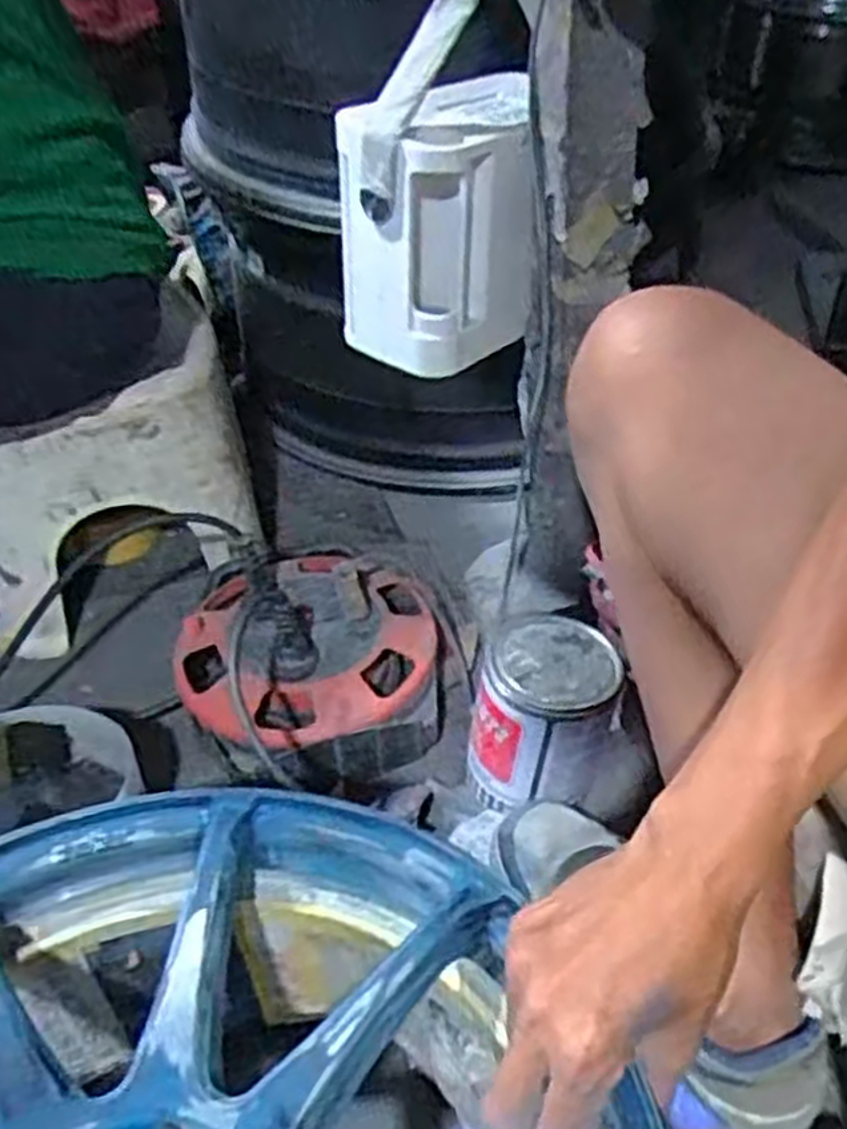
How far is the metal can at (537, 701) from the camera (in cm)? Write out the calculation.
Edges: (547, 615), (547, 801)
Physical span ~ 14.7 cm
Span in pixels = 801 - 615 = 186 px
Focal length ~ 970 px
Depth = focal length * physical span / span in pixels = 970 * 14.7 / 186 = 76.7 cm
